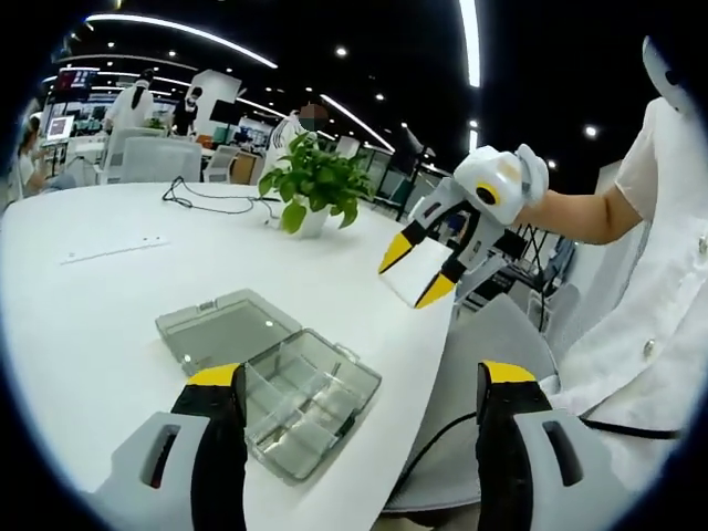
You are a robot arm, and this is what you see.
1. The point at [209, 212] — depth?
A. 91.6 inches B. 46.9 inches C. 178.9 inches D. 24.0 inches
D. 24.0 inches
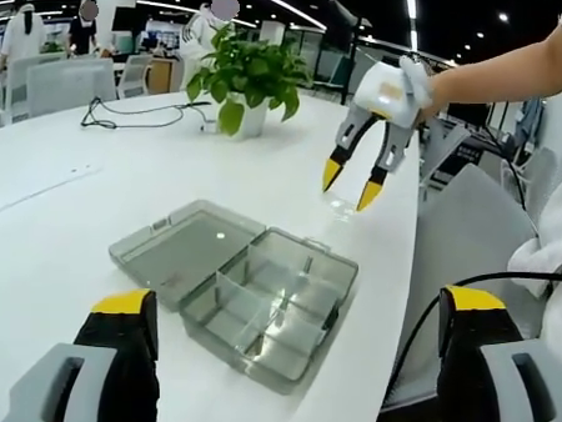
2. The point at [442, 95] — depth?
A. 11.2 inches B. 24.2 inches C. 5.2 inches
A. 11.2 inches
